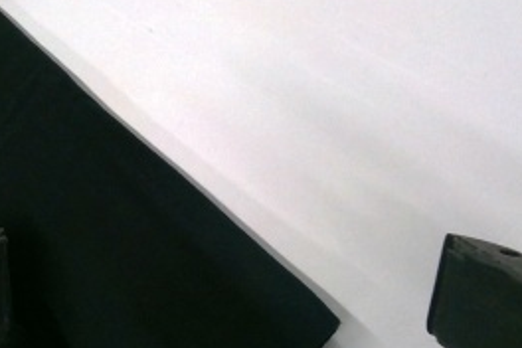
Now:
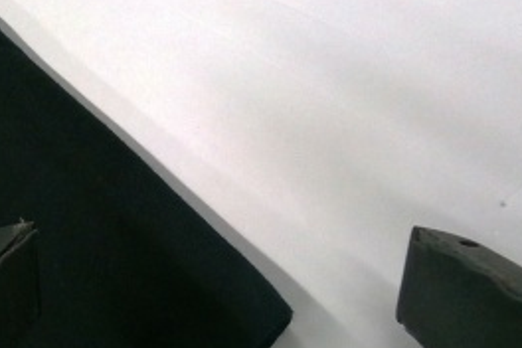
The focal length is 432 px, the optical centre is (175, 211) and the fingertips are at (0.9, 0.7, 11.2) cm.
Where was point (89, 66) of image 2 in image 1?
[156, 119]
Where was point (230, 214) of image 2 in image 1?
[280, 245]
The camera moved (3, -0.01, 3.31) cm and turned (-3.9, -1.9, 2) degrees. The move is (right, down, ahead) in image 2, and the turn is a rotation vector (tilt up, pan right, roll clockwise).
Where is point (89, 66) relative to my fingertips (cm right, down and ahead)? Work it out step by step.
In image 1: (156, 119)
Lens distortion: small
With the camera's turn undone = (156, 119) rotated by (3.9, 1.9, -2) degrees = (166, 88)
Shift in x = 166 − 89 = 77 px
Pixels from centre = 166 − 175 = -9 px
Depth = (focal length × move right − pixels from centre × move ahead) ÷ shift = (432 × 3 − (-9) × 3.31) ÷ 77 = (1296 − (-29.79)) ÷ 77 = 1325.79 ÷ 77 = 17.2 cm
Right of the camera = (x − centre x) × depth ÷ focal length = (89 − 175) × 17.2 ÷ 432 = -3.4 cm
Down from the camera = (y − centre y) × depth ÷ focal length = (66 − 211) × 17.2 ÷ 432 = -5.8 cm
Offset = (right, down, depth) − fingertips = (-3.4, -5.8, 17.2) − (0.9, 0.7, 11.2) = (-4.3, -6.5, 6.0) cm
Would closing now pinch that exact spot? no
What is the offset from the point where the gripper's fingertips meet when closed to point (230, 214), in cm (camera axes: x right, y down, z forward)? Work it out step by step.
In image 1: (280, 245)
Lens distortion: small
With the camera's turn undone = (280, 245) rotated by (3.9, 1.9, -2) degrees = (296, 212)
Shift in x = 296 − 230 = 66 px
Pixels from centre = 296 − 175 = 121 px
Depth = (focal length × move right − pixels from centre × move ahead) ÷ shift = (432 × 3 − 121 × 3.31) ÷ 66 = (1296 − 400.51) ÷ 66 = 895.49 ÷ 66 = 13.6 cm
Right of the camera = (x − centre x) × depth ÷ focal length = (230 − 175) × 13.6 ÷ 432 = 1.7 cm
Down from the camera = (y − centre y) × depth ÷ focal length = (214 − 211) × 13.6 ÷ 432 = 0.1 cm
Offset = (right, down, depth) − fingertips = (1.7, 0.1, 13.6) − (0.9, 0.7, 11.2) = (0.8, -0.6, 2.4) cm
Would closing now pinch that exact spot? no
